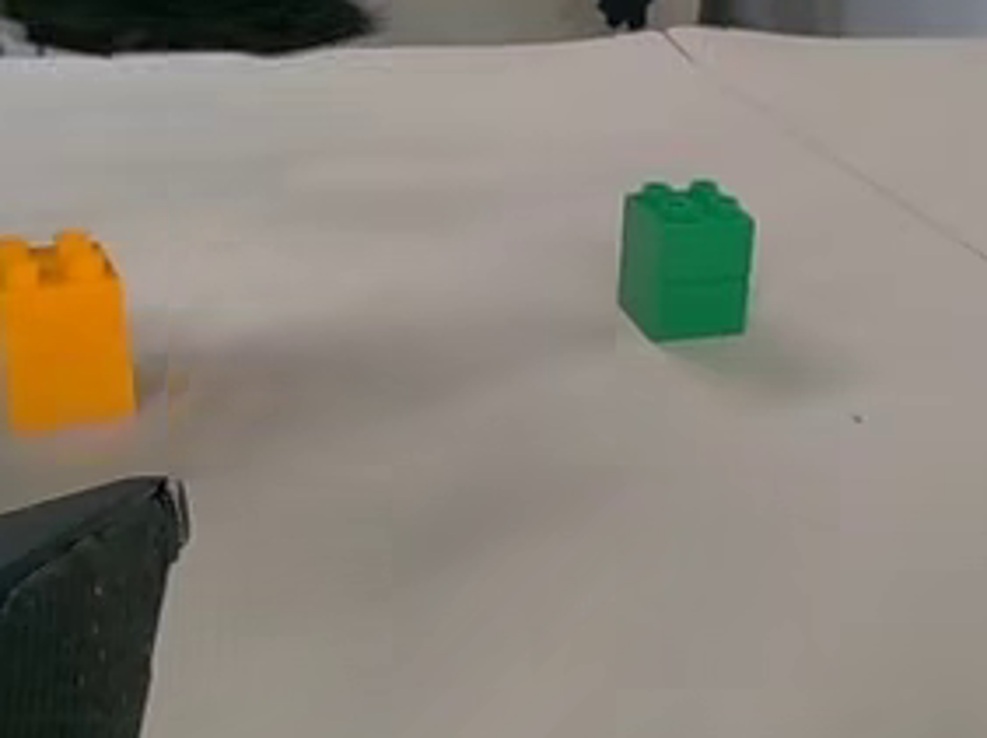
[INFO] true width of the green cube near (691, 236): 3.8 cm
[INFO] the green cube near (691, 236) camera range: 40.5 cm
